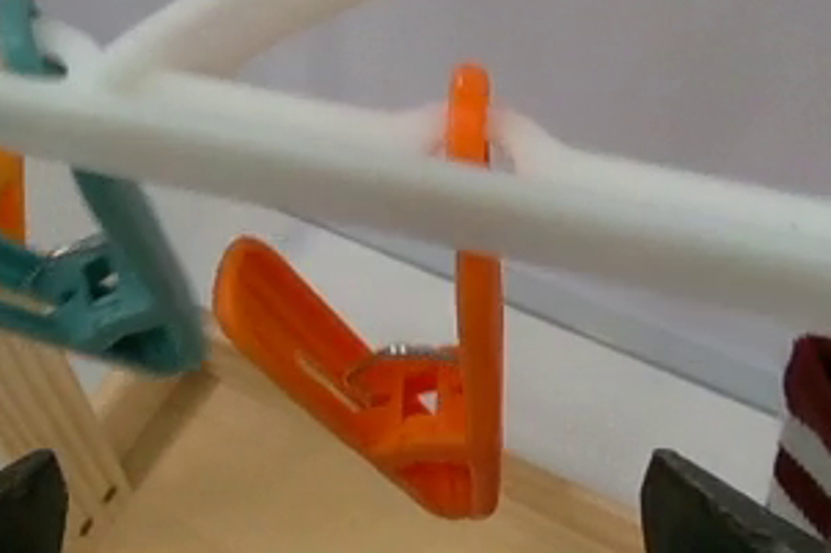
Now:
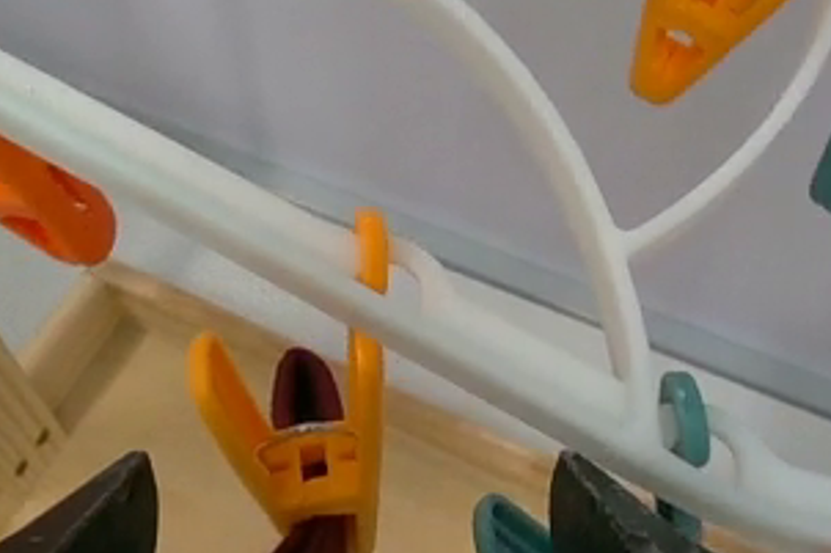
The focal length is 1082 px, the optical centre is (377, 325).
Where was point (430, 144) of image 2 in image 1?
hidden
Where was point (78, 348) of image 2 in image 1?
[146, 394]
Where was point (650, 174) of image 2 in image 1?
hidden
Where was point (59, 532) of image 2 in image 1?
on the gripper
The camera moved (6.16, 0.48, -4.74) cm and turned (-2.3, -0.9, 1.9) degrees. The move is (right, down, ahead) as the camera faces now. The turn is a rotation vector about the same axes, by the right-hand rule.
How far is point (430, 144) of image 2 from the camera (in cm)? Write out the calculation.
Same point in image 1: hidden, so can't triangulate
Depth by eye ≈ 65.3 cm
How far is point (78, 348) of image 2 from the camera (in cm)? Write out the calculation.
Same point in image 1: (146, 394)
Lens distortion: small
Without the rotation = (146, 394) rotated by (2.3, 0.9, -1.9) degrees = (166, 358)
Parallax in x = 166 − 78 = 88 px
Pixels from centre = 166 − 377 = -211 px
Depth = (focal length × move right − pixels from centre × move ahead) / parallax = (1082 × 6.16 − (-211) × (-4.74)) / 88 = (6665.12 − 1000.14) / 88 = 5664.98 / 88 = 64.4 cm
